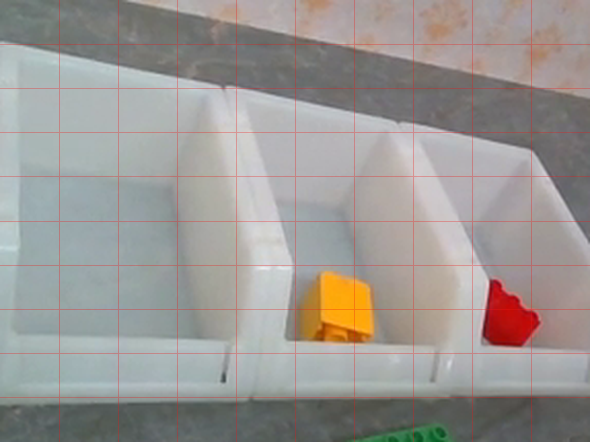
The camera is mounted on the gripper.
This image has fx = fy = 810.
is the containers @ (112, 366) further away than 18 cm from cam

Yes.

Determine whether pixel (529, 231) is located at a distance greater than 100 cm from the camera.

No.

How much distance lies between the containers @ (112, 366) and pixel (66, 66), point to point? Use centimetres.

About 16.6 cm.

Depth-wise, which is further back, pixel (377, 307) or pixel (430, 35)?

Pixel (430, 35).

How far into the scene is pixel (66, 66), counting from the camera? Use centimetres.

About 44.1 cm.

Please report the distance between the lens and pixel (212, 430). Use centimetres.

About 41.0 cm.

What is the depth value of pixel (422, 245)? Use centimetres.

About 47.6 cm.

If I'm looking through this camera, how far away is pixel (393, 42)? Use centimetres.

About 80.7 cm.

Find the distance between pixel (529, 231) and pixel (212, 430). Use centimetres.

About 27.6 cm.

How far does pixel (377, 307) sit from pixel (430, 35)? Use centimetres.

About 39.8 cm.

